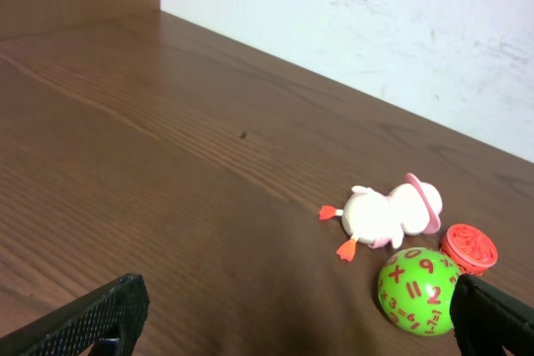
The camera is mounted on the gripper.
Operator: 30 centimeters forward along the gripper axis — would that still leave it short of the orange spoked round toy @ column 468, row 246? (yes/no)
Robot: No.
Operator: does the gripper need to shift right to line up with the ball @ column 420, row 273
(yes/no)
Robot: Yes.
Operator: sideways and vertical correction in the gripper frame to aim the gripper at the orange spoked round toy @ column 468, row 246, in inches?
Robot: Go 6.9 inches right and 5.1 inches down.
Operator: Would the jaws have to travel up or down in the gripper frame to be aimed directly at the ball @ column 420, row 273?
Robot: Shift down.
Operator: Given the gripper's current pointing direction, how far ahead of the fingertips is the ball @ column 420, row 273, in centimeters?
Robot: Something like 10.6 centimeters.
